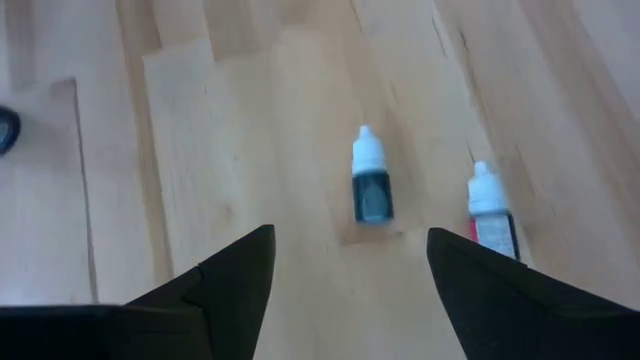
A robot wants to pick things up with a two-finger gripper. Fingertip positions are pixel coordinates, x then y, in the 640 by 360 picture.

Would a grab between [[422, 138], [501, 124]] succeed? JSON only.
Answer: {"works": false, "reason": "misses"}

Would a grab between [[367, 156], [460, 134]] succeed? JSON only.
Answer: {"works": false, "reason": "misses"}

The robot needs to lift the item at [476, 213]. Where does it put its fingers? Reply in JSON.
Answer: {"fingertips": [[442, 217], [521, 203]]}

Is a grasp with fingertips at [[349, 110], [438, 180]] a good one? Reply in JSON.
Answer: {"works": false, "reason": "slips"}

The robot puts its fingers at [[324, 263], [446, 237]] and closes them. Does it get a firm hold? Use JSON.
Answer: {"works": false, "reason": "misses"}

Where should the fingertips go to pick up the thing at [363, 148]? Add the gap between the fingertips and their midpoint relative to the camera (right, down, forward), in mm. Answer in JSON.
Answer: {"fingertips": [[331, 178], [409, 173]], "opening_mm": 40, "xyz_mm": [24, -4, 167]}

